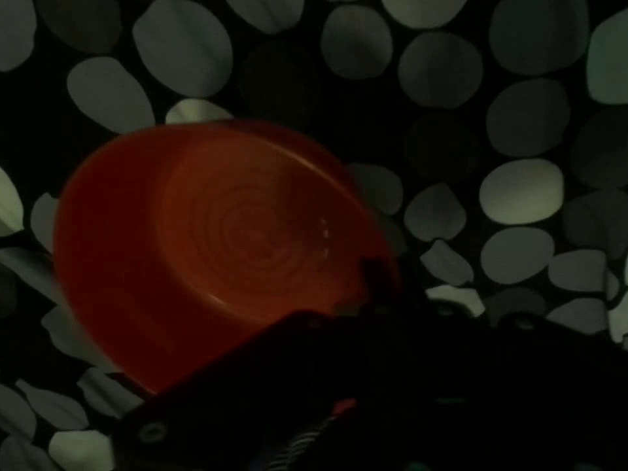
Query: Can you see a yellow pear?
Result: no
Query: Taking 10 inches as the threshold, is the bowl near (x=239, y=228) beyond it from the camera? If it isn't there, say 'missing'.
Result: no
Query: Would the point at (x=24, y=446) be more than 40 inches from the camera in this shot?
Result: no
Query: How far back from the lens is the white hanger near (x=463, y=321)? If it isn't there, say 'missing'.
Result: missing
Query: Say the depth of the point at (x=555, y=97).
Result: 9.3 inches
